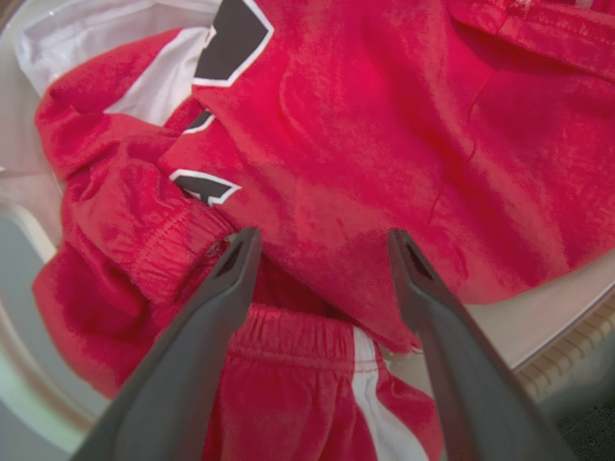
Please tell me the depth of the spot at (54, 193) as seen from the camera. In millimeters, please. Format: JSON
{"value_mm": 125}
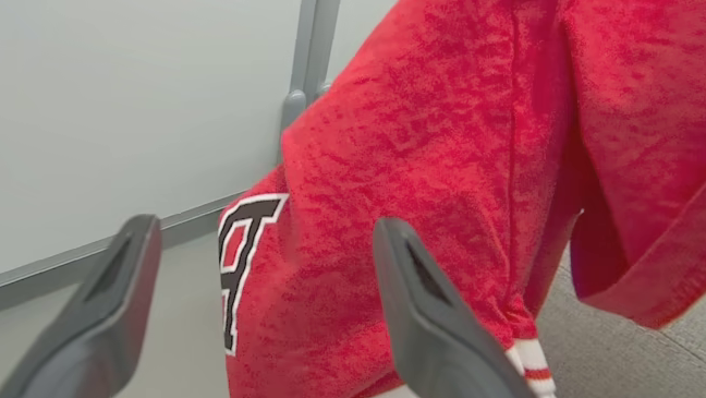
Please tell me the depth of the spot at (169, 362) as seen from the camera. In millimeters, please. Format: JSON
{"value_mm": 634}
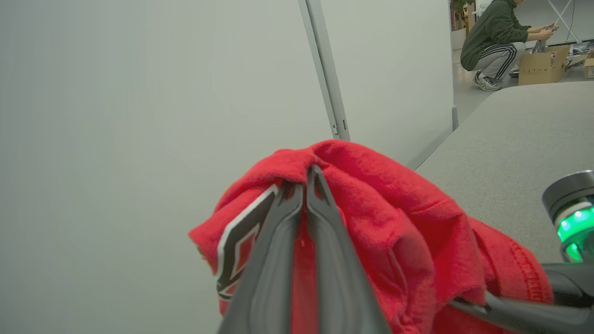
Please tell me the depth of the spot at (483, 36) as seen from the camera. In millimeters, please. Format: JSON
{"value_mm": 1869}
